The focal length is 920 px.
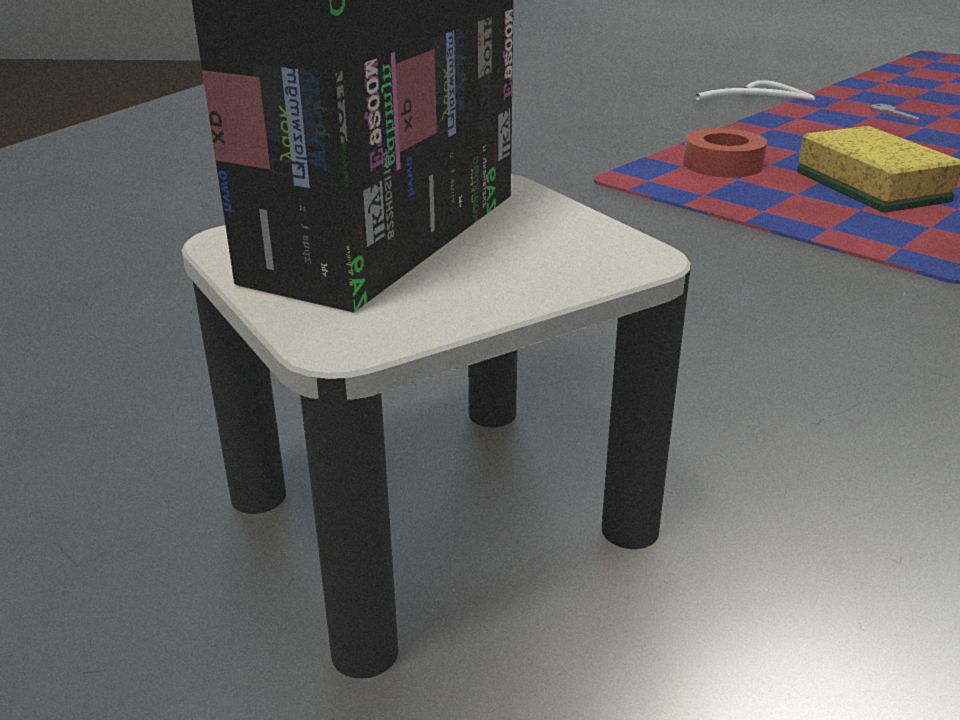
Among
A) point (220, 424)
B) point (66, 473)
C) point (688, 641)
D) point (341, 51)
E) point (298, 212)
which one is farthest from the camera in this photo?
point (66, 473)

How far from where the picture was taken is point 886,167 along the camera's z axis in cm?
58.0

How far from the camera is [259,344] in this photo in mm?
236

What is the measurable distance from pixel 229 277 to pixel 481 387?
0.441 feet

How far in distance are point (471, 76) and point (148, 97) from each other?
11.731 feet

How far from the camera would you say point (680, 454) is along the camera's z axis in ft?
1.195

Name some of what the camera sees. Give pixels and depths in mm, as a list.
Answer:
- sponge (879, 168): 583 mm

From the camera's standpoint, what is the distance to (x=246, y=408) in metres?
0.312

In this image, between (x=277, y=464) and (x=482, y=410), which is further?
(x=482, y=410)

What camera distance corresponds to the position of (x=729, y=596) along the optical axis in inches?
11.67

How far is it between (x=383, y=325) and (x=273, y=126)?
0.056m

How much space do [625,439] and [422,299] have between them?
0.285 feet

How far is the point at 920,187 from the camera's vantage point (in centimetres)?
58.8

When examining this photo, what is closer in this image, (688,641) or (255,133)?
(255,133)

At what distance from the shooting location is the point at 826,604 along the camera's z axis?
29.3cm

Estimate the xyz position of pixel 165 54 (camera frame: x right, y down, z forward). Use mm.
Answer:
(-1387, -1347, 4066)

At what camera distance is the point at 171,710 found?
25.9cm

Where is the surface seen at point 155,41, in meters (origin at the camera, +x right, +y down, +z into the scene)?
(-1.422, -1.396, 4.041)
